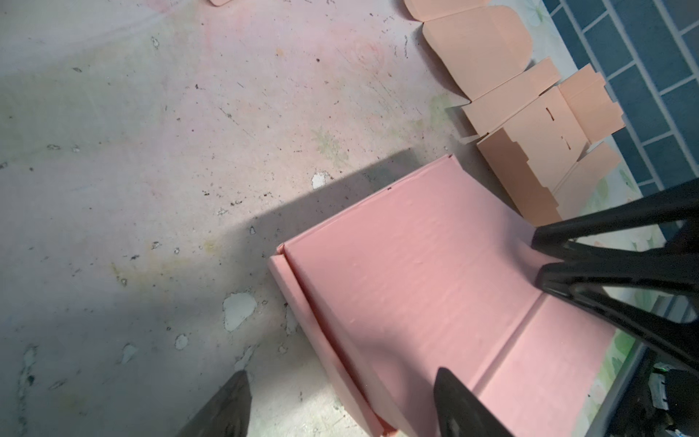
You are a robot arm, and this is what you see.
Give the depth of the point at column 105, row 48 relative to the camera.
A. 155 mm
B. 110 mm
A. 155 mm
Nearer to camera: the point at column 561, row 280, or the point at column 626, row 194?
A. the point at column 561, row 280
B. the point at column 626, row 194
A. the point at column 561, row 280
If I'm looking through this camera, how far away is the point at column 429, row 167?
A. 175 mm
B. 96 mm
A. 175 mm
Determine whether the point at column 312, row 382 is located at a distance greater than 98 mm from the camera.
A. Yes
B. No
A. Yes
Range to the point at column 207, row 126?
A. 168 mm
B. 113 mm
A. 168 mm
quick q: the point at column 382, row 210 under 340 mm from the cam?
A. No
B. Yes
B. Yes
